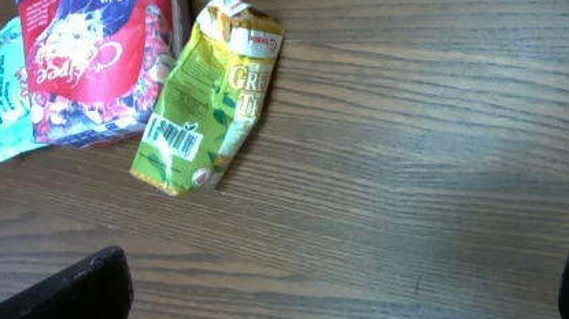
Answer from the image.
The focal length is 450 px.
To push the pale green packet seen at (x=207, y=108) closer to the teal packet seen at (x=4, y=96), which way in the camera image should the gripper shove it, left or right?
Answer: left
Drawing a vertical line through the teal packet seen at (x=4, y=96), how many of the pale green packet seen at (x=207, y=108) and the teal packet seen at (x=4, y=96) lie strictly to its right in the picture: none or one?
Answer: one
